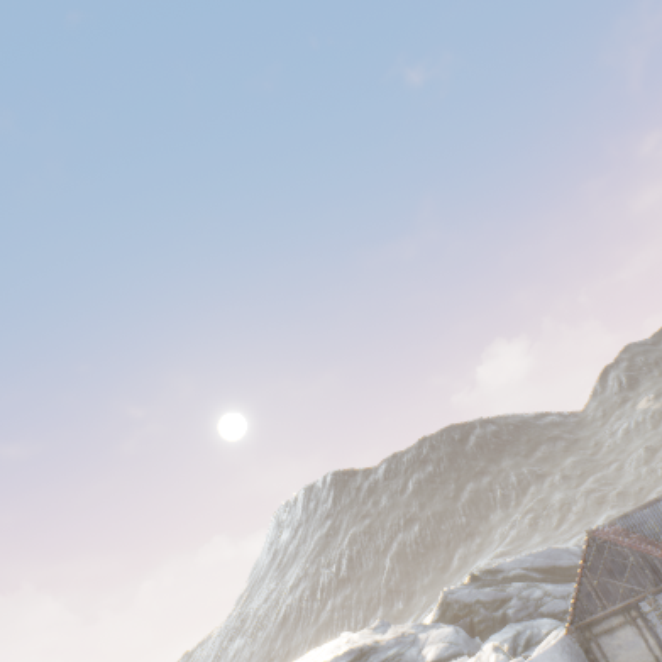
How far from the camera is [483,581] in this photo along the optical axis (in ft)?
140

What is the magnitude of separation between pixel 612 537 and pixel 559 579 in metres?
21.4

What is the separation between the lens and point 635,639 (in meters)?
21.6

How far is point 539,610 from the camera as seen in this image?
120 feet

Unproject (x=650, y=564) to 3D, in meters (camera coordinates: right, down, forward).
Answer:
(13.17, 9.58, 21.76)

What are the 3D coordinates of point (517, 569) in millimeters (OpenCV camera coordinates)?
(14729, 18728, 42044)

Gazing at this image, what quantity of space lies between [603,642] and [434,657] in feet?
41.4

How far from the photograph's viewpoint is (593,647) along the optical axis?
2235cm

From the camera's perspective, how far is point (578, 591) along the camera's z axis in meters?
22.8

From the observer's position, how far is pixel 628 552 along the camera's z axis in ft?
73.0

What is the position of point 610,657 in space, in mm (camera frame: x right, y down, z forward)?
(11558, 13452, 21960)

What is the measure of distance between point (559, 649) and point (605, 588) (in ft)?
10.3

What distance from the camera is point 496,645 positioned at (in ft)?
87.3

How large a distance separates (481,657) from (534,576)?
17.0 meters

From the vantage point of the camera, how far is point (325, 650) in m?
36.2

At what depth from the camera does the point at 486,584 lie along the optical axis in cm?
4212
